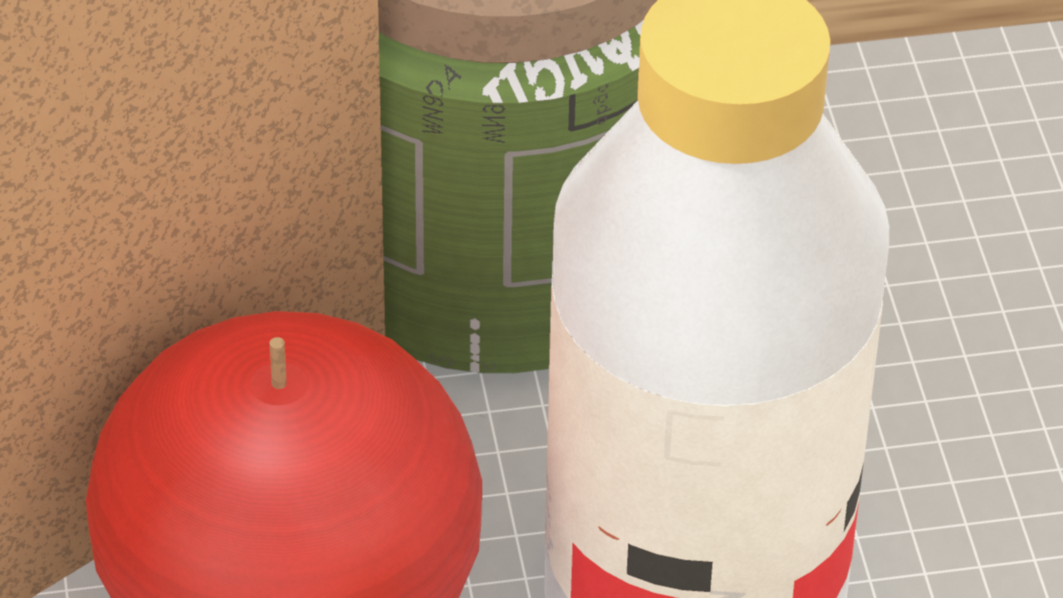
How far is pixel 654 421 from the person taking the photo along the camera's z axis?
24.15 inches

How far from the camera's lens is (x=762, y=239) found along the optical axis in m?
0.59

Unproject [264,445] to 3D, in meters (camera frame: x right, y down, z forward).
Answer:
(-0.045, 0.025, 0.625)

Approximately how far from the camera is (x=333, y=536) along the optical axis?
0.62 m

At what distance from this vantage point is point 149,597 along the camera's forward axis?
2.075 feet

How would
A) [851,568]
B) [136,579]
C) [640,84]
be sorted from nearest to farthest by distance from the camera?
1. [640,84]
2. [136,579]
3. [851,568]

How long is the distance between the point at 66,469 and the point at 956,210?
0.20 metres

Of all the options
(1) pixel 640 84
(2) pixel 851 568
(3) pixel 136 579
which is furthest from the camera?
(2) pixel 851 568

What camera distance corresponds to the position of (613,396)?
61.5 centimetres

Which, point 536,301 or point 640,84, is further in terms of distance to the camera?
point 536,301

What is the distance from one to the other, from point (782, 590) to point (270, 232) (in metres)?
0.11

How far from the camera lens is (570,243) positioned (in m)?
0.61

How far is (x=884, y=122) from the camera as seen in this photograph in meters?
0.77

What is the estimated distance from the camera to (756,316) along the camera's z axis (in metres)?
0.60

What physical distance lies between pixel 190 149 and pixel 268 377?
0.136ft

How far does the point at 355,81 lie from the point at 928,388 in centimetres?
13.7

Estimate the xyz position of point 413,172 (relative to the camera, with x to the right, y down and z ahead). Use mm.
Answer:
(-22, -23, 679)

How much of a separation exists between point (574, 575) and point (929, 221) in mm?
136

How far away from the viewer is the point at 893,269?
0.74m

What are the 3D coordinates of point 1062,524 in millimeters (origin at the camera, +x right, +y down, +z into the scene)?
(100, 42, 698)

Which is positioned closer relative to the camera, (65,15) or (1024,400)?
(65,15)

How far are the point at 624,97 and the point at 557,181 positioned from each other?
2.0cm

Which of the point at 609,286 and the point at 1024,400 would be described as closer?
the point at 609,286
